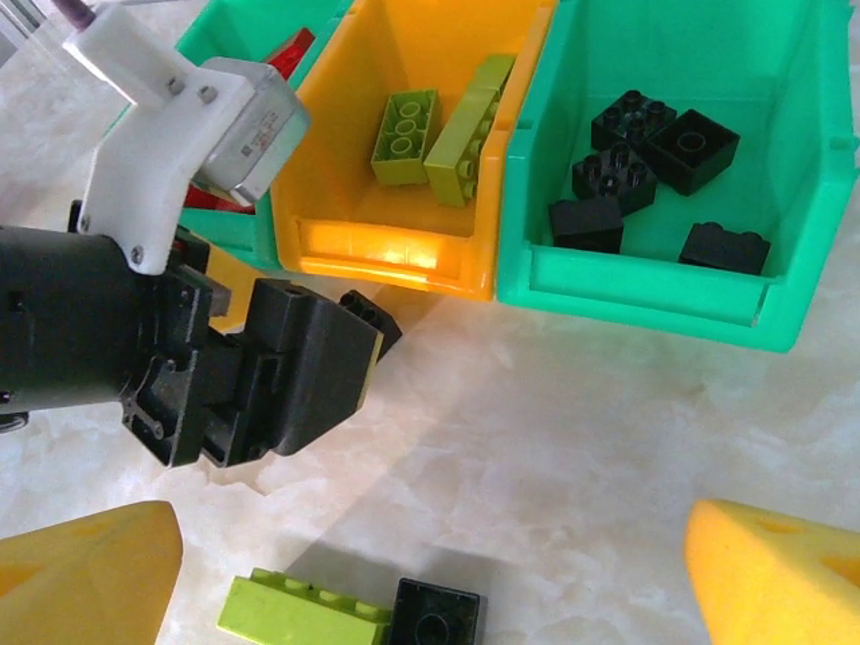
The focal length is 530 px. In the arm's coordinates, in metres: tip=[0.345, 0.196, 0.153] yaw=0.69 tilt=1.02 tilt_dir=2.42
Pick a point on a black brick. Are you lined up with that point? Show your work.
Black brick: pixel (434, 617)
Spot straight below the gripper: (526, 595)
Error right in the image ≈ -0.033 m
Error up in the image ≈ -0.008 m
Image right, in the arm's axes = (cos(yaw), sin(yaw)) = (cos(0.69), sin(0.69)) = (0.771, 0.637)
Image up, in the arm's axes = (-sin(yaw), cos(yaw)) = (-0.637, 0.771)
Move = error right * image right + error up * image up = -0.033 * (0.771, 0.637) + (-0.008) * (-0.637, 0.771) = (-0.020, -0.027) m
Goal = tip + move = (0.345, 0.196) + (-0.020, -0.027) = (0.325, 0.169) m
Length of the move = sqrt((-0.020)^2 + (-0.027)^2) = 0.034 m
Lined up (within 0.02 m)? 0.034 >= 0.02, so no
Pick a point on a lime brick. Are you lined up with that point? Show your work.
Lime brick: pixel (304, 614)
Spot straight below the gripper: (526, 595)
Error right in the image ≈ -0.080 m
Error up in the image ≈ -0.007 m
Image right, in the arm's axes = (cos(yaw), sin(yaw)) = (cos(0.69), sin(0.69)) = (0.771, 0.637)
Image up, in the arm's axes = (-sin(yaw), cos(yaw)) = (-0.637, 0.771)
Move = error right * image right + error up * image up = -0.080 * (0.771, 0.637) + (-0.007) * (-0.637, 0.771) = (-0.057, -0.056) m
Goal = tip + move = (0.345, 0.196) + (-0.057, -0.056) = (0.288, 0.140) m
Length of the move = sqrt((-0.057)^2 + (-0.056)^2) = 0.080 m
Lined up (within 0.02 m)? 0.080 >= 0.02, so no
